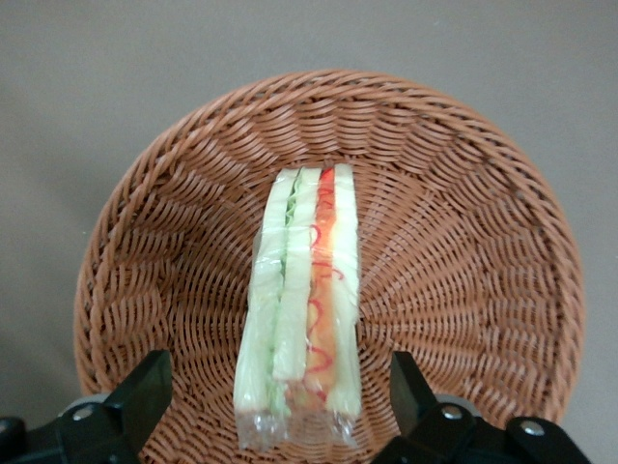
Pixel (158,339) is 1.9 cm above the table.
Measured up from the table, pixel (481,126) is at 5.5 cm.
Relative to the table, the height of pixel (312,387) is 12.0 cm.
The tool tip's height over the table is 10.3 cm.
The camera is 26.0 cm above the table.
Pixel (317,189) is 4.2 cm above the table.
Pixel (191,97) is 0.0 cm above the table.
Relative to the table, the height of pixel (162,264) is 2.0 cm.
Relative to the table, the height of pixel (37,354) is 0.0 cm.
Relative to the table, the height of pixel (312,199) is 4.9 cm.
